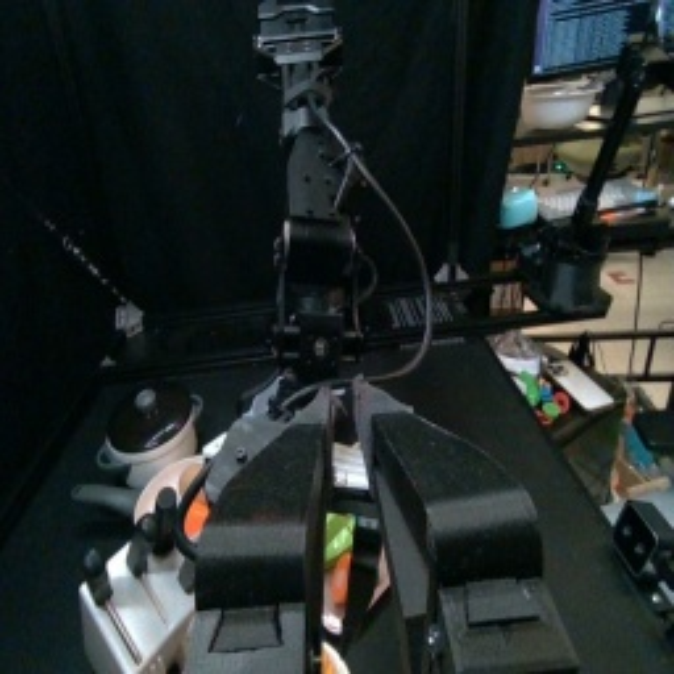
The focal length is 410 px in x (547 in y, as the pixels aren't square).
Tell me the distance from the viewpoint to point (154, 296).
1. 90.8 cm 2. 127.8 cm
1

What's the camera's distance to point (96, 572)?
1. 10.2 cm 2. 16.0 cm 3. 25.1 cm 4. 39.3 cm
3

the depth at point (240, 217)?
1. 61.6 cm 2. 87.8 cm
2

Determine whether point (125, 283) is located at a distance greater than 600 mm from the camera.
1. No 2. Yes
2

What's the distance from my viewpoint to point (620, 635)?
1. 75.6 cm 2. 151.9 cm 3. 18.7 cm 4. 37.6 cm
4

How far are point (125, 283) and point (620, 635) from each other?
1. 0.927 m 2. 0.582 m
1

